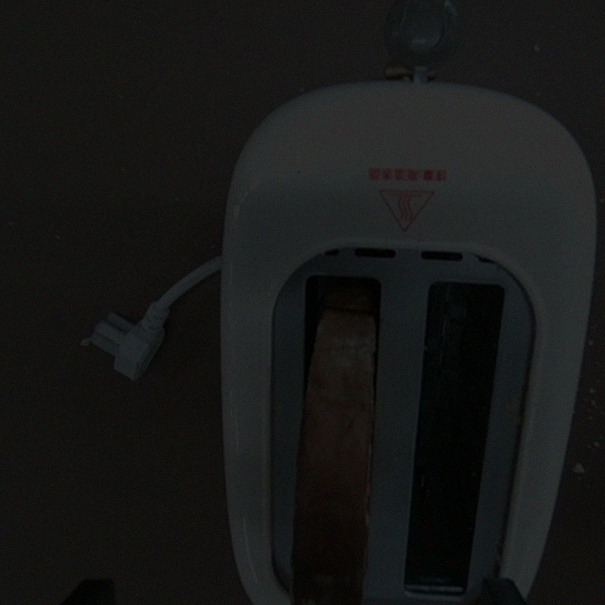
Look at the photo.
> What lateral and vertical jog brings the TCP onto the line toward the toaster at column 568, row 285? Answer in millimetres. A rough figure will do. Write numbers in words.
Right eighty-five millimetres; up eighty-two millimetres.
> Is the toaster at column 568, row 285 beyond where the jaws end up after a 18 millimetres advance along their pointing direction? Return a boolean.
True
